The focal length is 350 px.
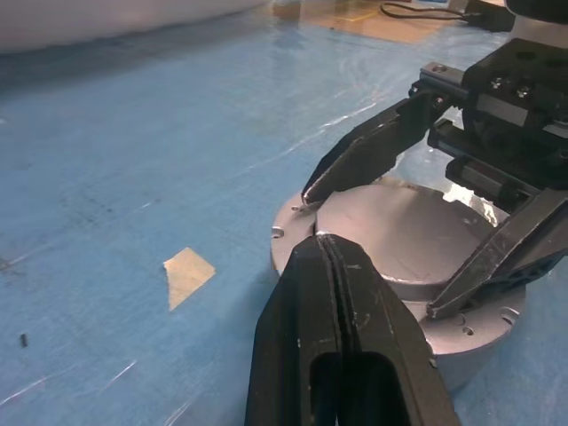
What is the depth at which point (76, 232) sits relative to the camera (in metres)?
0.187

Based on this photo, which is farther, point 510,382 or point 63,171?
point 63,171

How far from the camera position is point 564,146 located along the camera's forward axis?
11.9cm

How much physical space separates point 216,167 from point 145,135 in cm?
7.9

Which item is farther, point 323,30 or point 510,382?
point 323,30

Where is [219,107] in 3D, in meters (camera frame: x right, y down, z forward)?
(-0.061, -0.102, 0.327)

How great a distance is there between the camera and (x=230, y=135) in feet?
0.935

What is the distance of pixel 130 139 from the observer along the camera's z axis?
0.271 m

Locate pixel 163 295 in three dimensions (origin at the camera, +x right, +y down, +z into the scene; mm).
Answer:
(-54, 36, 158)

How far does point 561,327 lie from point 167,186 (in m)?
0.223

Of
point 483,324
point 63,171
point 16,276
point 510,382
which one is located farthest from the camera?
point 63,171

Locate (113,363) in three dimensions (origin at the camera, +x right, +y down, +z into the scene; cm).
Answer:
(-6.6, 5.7, 13.3)

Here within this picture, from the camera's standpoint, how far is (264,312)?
2.72 inches

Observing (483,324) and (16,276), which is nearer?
(483,324)

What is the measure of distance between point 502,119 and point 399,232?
5.8 cm

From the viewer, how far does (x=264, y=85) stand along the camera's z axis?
380mm

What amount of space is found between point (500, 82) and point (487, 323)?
86 millimetres

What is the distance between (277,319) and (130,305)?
111 millimetres

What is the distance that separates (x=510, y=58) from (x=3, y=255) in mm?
243

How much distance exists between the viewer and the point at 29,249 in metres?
0.176

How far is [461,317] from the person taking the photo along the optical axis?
0.109m

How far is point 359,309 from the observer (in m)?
0.066

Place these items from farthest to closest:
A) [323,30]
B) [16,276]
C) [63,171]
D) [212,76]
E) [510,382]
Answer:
1. [323,30]
2. [212,76]
3. [63,171]
4. [16,276]
5. [510,382]
